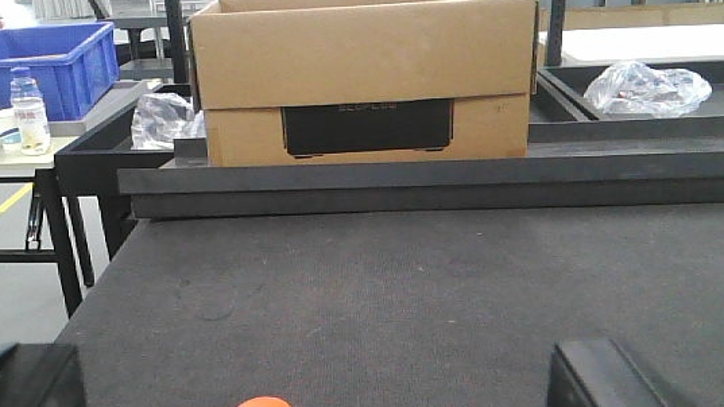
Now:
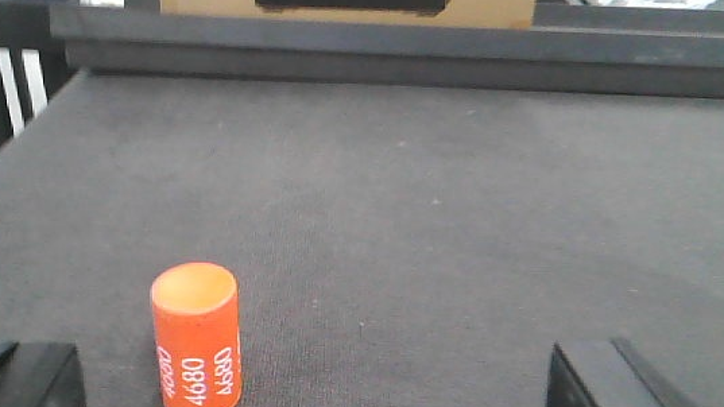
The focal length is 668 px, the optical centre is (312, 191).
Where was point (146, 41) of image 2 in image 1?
[198, 191]
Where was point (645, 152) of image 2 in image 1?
[633, 262]
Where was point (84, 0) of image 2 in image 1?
[137, 146]
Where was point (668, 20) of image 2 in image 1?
[655, 129]
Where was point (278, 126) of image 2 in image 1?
[314, 258]
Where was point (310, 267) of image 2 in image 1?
[349, 388]
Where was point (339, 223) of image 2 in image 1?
[371, 346]
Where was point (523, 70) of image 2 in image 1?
[523, 191]
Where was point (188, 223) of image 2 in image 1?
[246, 354]
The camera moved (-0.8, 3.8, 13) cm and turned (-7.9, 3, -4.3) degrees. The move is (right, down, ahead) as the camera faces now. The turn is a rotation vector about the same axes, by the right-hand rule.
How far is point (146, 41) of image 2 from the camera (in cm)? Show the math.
Match in image 1: (198, 191)
Lens distortion: small
Corrected for the turn = (198, 191) rotated by (7.9, -3, 4.3) degrees = (164, 88)
Parallax in y = 88 − 41 = 47 px
Pixels from centre = 88 − 191 = -103 px
Depth = (focal length × move down − pixels from centre × move ahead) ÷ parallax = (668 × 3.8 − (-103) × 13) ÷ 47 = (2538.4 − (-1339)) ÷ 47 = 3877.4 ÷ 47 = 82.5 cm
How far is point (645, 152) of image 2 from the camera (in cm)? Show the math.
Match in image 1: (633, 262)
Lens distortion: small
Corrected for the turn = (633, 262) rotated by (7.9, -3, 4.3) degrees = (586, 191)
Parallax in x = 586 − 645 = -59 px
Pixels from centre = 586 − 312 = 274 px
Depth = (focal length × move right − pixels from centre × move ahead) ÷ parallax = (668 × (-0.8) − 274 × 13) ÷ (-59) = (-534.4 − 3562) ÷ (-59) = -4096.4 ÷ (-59) = 69.4 cm
